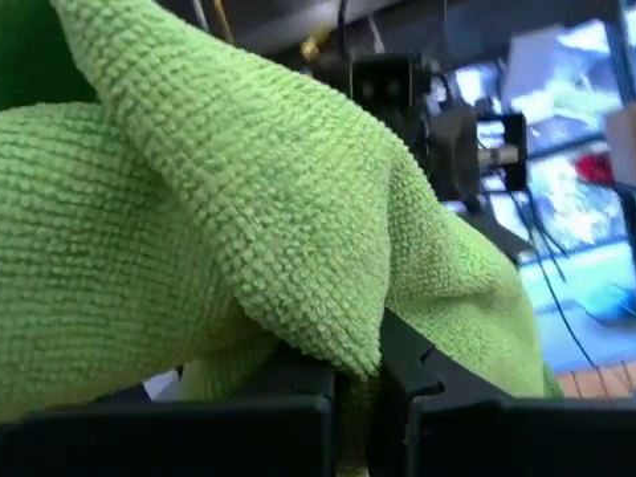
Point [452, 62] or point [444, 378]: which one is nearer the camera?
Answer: point [444, 378]
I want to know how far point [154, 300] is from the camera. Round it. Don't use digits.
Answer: nine centimetres
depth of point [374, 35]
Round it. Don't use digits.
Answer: three hundred thirty-six centimetres
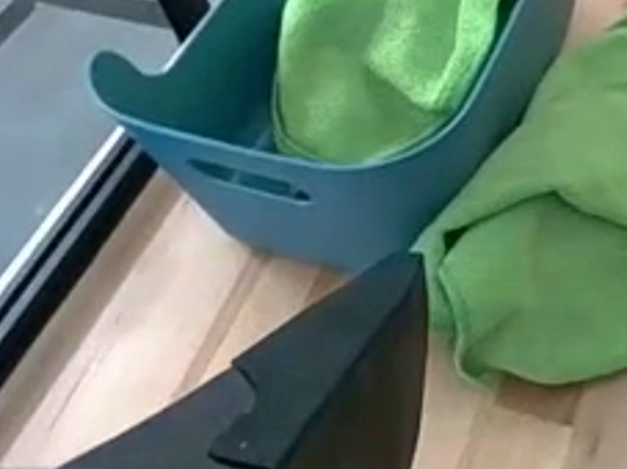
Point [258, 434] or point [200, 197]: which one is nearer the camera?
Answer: point [258, 434]
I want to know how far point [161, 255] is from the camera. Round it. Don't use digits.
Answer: fifty-one centimetres
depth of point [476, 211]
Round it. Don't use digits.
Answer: thirty-nine centimetres
